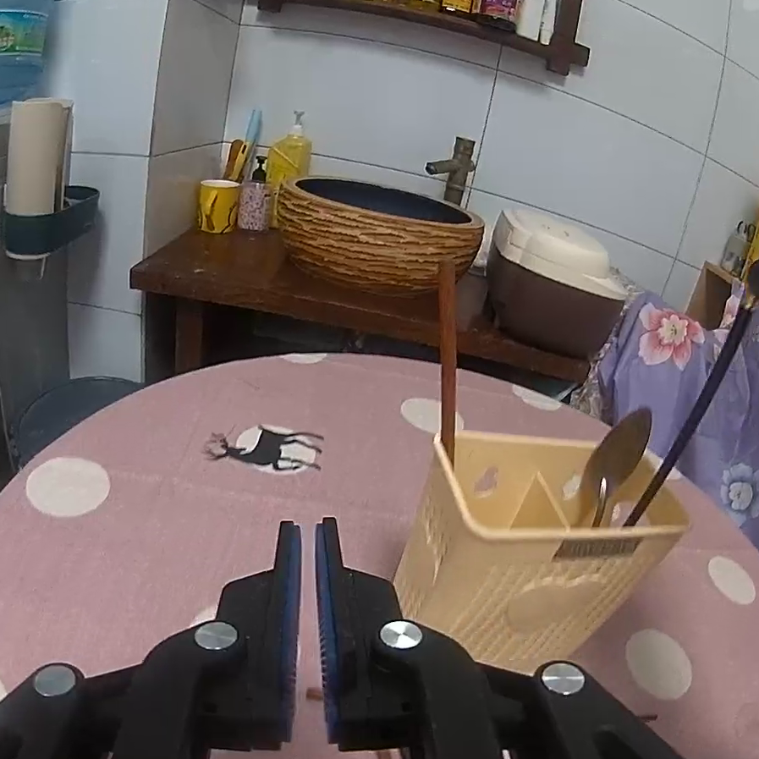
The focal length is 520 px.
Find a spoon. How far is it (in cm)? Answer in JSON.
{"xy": [609, 466], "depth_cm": 26.2}
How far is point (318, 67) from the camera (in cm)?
100.5
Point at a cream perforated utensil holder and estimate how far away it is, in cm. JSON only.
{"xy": [497, 569], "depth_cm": 21.1}
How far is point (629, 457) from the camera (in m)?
0.26
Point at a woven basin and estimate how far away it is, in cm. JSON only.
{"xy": [370, 237], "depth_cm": 77.9}
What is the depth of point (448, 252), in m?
0.81
